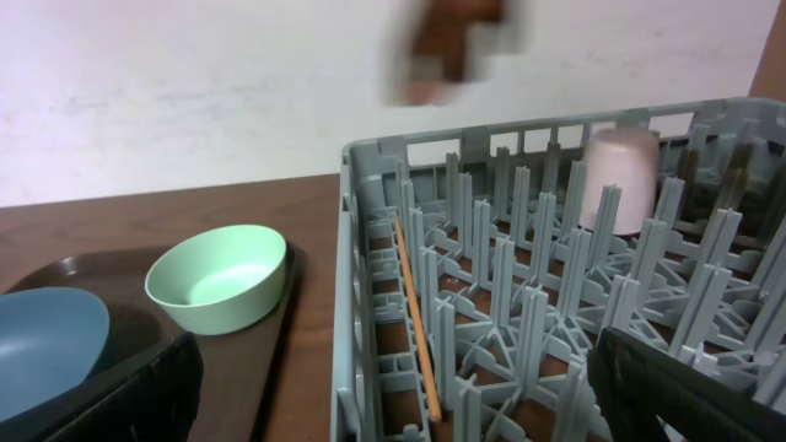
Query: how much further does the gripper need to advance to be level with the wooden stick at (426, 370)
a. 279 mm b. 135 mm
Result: b.
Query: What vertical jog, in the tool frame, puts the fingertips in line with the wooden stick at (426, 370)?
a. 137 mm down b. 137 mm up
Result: a.
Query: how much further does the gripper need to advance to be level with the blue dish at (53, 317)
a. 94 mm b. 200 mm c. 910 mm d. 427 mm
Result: b.
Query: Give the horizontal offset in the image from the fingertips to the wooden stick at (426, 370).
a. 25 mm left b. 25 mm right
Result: b.
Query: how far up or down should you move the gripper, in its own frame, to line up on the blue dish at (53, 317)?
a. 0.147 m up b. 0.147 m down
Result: b.
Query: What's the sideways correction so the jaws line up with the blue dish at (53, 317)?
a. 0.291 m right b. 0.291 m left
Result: b.
